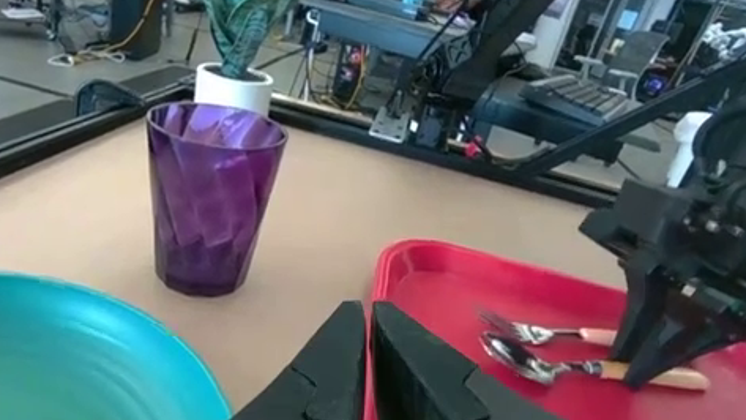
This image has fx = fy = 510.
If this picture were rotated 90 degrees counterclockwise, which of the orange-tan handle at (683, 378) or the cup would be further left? the cup
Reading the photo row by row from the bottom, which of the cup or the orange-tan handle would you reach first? the orange-tan handle
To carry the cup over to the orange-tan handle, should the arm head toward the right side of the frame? yes
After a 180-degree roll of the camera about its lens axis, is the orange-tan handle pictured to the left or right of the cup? left
